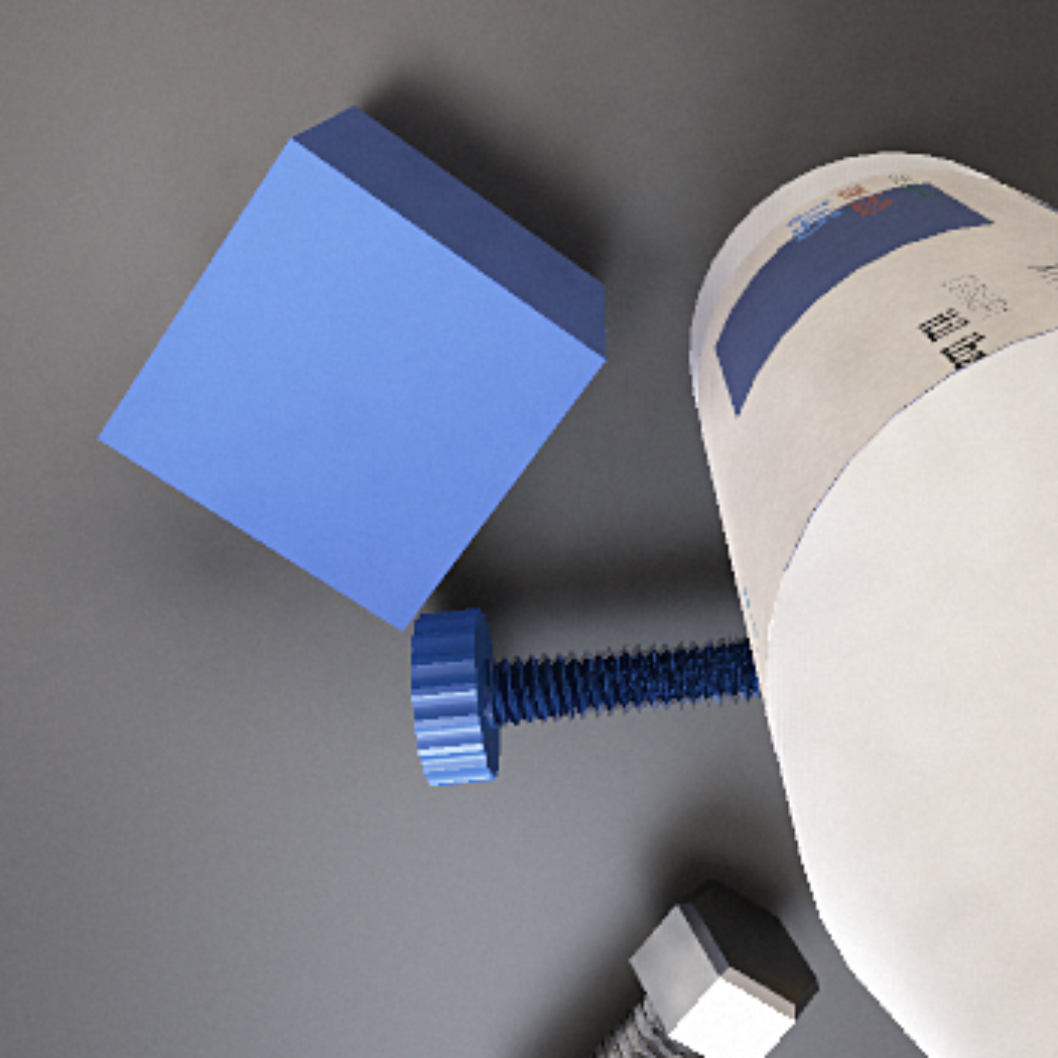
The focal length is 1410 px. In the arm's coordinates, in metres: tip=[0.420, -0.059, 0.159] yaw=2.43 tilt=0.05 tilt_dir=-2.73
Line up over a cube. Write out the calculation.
Cube: pixel (364, 367)
Spot straight below the gripper: (539, 610)
Offset right in the image ≈ -0.013 m
Offset up in the image ≈ 0.038 m
Image right, in the arm's axes = (cos(yaw), sin(yaw)) = (cos(2.43), sin(2.43)) = (-0.757, 0.653)
Image up, in the arm's axes = (-sin(yaw), cos(yaw)) = (-0.653, -0.757)
Move = offset right * image right + offset up * image up = -0.013 * (-0.757, 0.653) + 0.038 * (-0.653, -0.757) = (-0.015, -0.037) m
New position = tip + move = (0.420, -0.059) + (-0.015, -0.037) = (0.405, -0.096) m
Length of the move = sqrt((-0.015)^2 + (-0.037)^2) = 0.040 m
Lined up before moving (within 0.02 m)? 0.040 >= 0.02, so no
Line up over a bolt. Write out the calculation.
Bolt: pixel (497, 693)
Spot straight below the gripper: (539, 610)
Offset right in the image ≈ -0.004 m
Offset up in the image ≈ -0.005 m
Image right, in the arm's axes = (cos(yaw), sin(yaw)) = (cos(2.43), sin(2.43)) = (-0.757, 0.653)
Image up, in the arm's axes = (-sin(yaw), cos(yaw)) = (-0.653, -0.757)
Move = offset right * image right + offset up * image up = -0.004 * (-0.757, 0.653) + (-0.005) * (-0.653, -0.757) = (0.006, 0.001) m
New position = tip + move = (0.420, -0.059) + (0.006, 0.001) = (0.426, -0.058) m
Length of the move = sqrt(0.006^2 + 0.001^2) = 0.006 m
Lined up before moving (within 0.02 m)? 0.006 < 0.02, so yes
